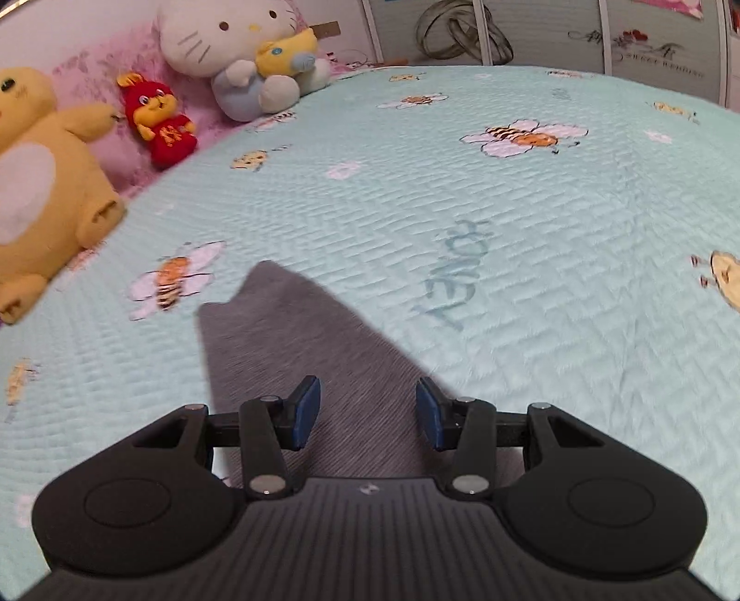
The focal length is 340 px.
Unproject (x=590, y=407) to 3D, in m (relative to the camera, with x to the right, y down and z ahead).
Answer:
(0.117, 0.056, 0.152)

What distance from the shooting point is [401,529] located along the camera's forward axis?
0.048m

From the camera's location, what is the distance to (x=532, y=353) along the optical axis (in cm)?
18.5

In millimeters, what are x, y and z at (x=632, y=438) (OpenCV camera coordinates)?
(135, 70, 131)

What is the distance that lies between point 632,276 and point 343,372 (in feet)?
0.700

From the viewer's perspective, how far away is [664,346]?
0.155 metres

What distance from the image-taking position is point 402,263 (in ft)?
0.883

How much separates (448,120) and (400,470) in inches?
19.85

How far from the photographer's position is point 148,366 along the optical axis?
0.861 feet

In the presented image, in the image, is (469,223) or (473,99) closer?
(469,223)

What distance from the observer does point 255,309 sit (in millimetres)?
264

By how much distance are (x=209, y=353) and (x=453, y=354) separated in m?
0.185

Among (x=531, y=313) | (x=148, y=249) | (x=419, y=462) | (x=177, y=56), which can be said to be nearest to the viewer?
(x=419, y=462)

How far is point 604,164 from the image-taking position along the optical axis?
0.301m

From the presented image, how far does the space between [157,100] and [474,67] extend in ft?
2.890

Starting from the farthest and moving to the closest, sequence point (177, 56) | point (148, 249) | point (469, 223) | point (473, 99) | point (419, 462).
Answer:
point (177, 56), point (473, 99), point (148, 249), point (469, 223), point (419, 462)

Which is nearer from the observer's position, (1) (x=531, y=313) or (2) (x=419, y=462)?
(2) (x=419, y=462)

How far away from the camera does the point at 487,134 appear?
409 mm

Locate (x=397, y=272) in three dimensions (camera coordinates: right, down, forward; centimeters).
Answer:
(2.0, -2.3, 26.2)

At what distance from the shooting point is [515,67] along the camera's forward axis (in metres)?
0.704

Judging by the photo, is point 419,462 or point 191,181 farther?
point 191,181

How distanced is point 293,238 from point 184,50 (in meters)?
0.849
